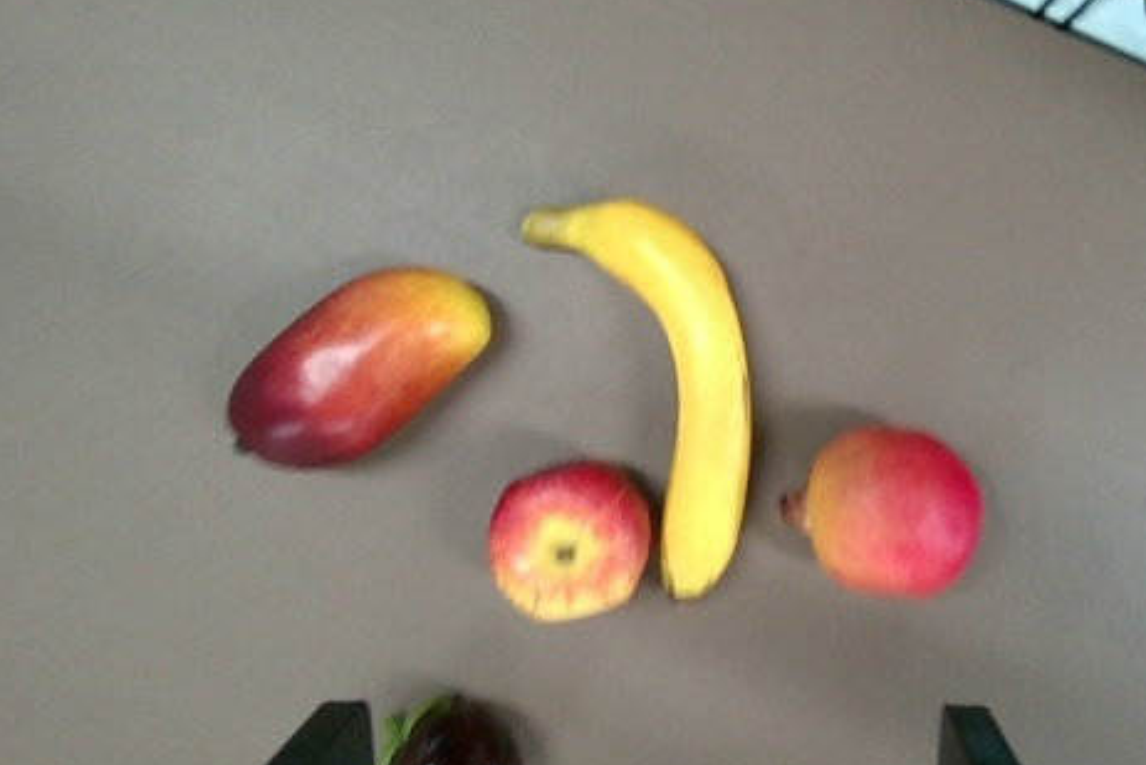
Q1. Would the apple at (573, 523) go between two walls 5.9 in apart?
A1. yes

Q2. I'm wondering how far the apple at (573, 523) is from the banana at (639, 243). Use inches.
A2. 4.9 in

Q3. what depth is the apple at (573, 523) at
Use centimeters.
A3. 39.7 cm

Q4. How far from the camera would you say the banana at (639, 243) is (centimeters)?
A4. 42.3 cm

